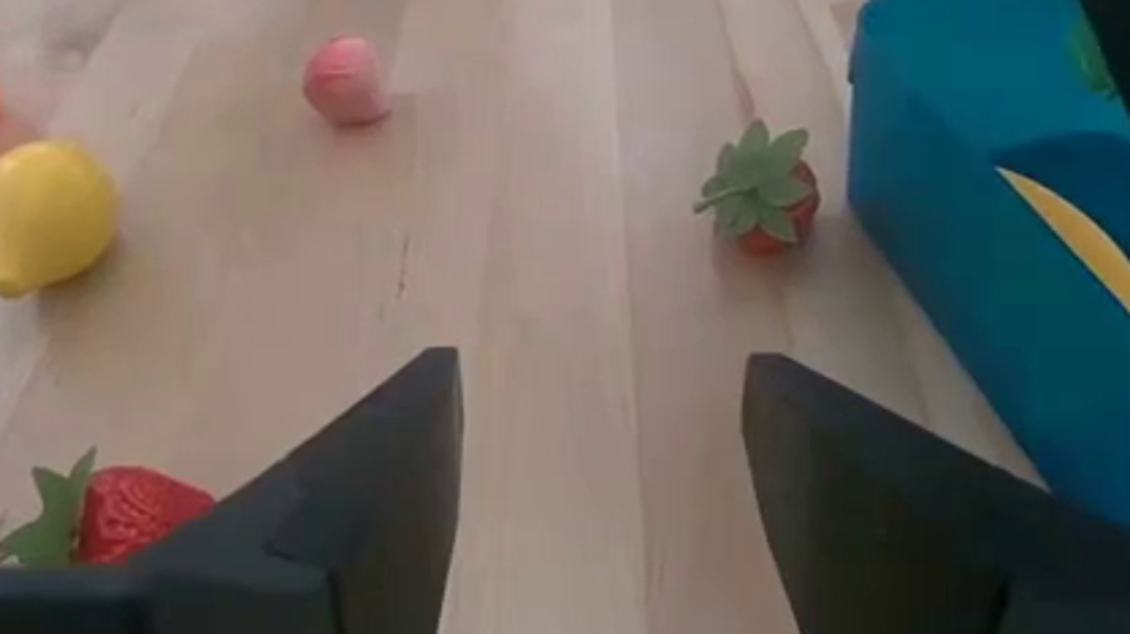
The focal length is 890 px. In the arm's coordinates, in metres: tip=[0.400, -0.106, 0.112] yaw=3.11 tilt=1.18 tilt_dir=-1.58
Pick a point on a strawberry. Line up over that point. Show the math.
Strawberry: pixel (762, 191)
Going straight down, the gripper lands: below the image
Error right in the image ≈ 0.061 m
Error up in the image ≈ 0.153 m
Image right, in the arm's axes = (cos(yaw), sin(yaw)) = (cos(3.11), sin(3.11)) = (-1.000, 0.032)
Image up, in the arm's axes = (-sin(yaw), cos(yaw)) = (-0.032, -1.000)
Move = error right × image right + error up × image up = 0.061 × (-1.000, 0.032) + 0.153 × (-0.032, -1.000) = (-0.066, -0.151) m
New position = tip + move = (0.400, -0.106) + (-0.066, -0.151) = (0.334, -0.257) m
Distance to move = √((-0.066)² + (-0.151)²) = 0.165 m
Lined up before moving (within 0.02 m)? 0.165 ≥ 0.02, so no
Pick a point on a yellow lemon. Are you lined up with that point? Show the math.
Yellow lemon: pixel (44, 204)
Going straight down, the gripper lands: below the image
Error right in the image ≈ -0.168 m
Error up in the image ≈ 0.150 m
Image right, in the arm's axes = (cos(yaw), sin(yaw)) = (cos(3.11), sin(3.11)) = (-1.000, 0.032)
Image up, in the arm's axes = (-sin(yaw), cos(yaw)) = (-0.032, -1.000)
Move = error right × image right + error up × image up = -0.168 × (-1.000, 0.032) + 0.150 × (-0.032, -1.000) = (0.163, -0.155) m
New position = tip + move = (0.400, -0.106) + (0.163, -0.155) = (0.563, -0.261) m
Distance to move = √(0.163² + (-0.155)²) = 0.225 m
Lined up (within 0.02 m)? 0.225 ≥ 0.02, so no
